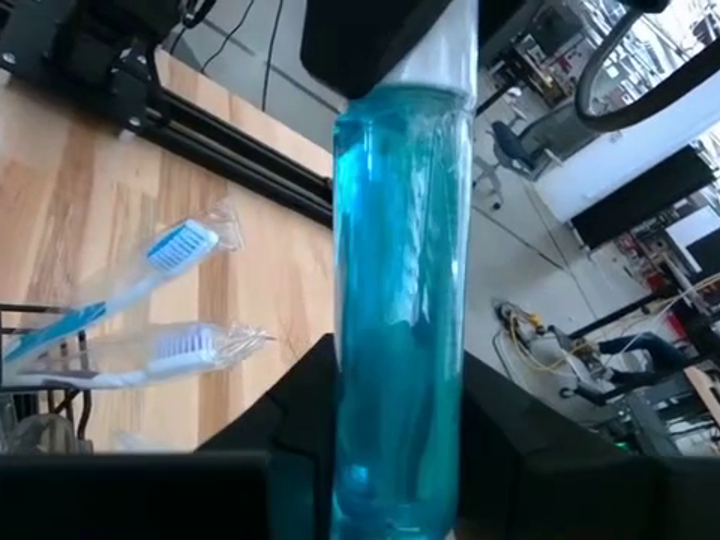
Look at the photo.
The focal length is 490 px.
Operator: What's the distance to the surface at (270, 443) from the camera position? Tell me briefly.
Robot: From the viewpoint of this photo, the surface at (270, 443) is 2.4 in away.
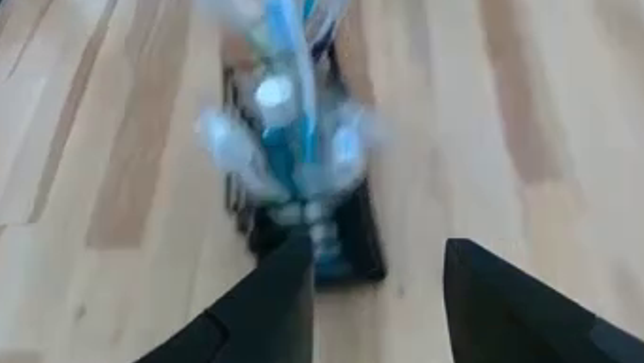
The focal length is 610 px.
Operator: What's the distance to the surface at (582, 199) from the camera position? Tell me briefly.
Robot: From the viewpoint of this photo, the surface at (582, 199) is 15.9 in away.
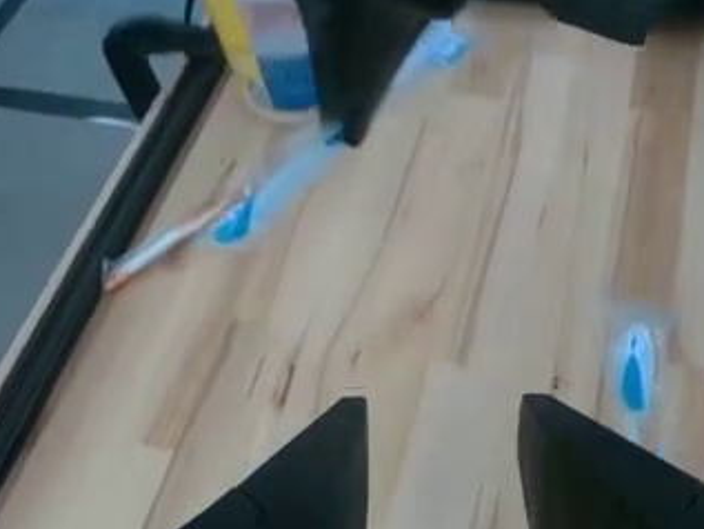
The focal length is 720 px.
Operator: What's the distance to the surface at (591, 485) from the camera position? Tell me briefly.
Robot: From the viewpoint of this photo, the surface at (591, 485) is 3.0 in away.
